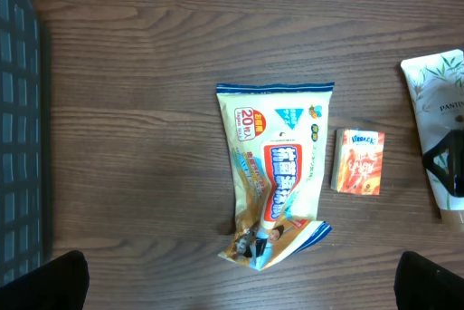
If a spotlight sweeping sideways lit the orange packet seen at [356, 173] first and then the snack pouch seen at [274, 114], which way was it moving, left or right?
left
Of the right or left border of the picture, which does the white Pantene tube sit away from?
left
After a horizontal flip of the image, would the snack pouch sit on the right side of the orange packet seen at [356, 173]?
yes
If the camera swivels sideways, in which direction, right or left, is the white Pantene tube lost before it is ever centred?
left
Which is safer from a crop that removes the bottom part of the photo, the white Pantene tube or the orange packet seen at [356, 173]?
the white Pantene tube
